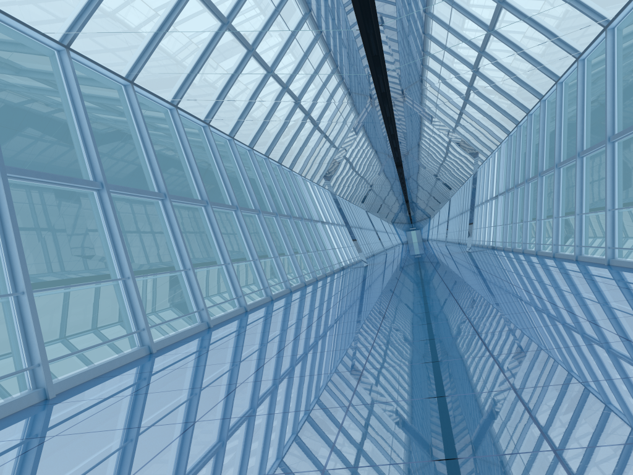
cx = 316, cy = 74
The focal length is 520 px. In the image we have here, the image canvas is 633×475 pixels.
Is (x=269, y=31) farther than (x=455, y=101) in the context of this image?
No

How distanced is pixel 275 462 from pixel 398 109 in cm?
910

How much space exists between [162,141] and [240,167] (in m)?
22.7

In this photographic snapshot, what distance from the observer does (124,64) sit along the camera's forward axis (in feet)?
29.3

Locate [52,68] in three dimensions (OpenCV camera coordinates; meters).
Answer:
(-23.07, -0.47, 45.69)

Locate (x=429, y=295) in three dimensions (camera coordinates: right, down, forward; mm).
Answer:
(1888, 3676, 8710)

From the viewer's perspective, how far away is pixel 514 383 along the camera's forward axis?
10.7 ft

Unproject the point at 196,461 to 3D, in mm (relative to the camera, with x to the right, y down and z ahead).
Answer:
(-619, 2002, 2710)

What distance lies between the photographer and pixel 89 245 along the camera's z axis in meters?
36.4

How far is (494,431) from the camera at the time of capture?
8.36 ft

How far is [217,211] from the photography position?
29305 millimetres

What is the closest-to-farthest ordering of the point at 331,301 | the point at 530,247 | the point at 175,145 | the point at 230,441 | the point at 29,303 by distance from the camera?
the point at 230,441 < the point at 29,303 < the point at 331,301 < the point at 530,247 < the point at 175,145

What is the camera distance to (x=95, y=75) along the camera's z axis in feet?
143

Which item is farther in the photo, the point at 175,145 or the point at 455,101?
the point at 175,145

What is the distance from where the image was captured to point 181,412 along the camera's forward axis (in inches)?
145

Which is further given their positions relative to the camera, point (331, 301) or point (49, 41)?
point (331, 301)

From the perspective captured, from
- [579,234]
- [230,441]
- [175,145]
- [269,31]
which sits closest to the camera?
[230,441]

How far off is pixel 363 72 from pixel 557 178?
8.16 meters

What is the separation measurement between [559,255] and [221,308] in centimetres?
1934

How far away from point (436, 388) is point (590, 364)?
40.4 inches

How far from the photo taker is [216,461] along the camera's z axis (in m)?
2.67

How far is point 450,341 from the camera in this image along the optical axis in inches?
189

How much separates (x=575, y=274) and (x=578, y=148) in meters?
4.06
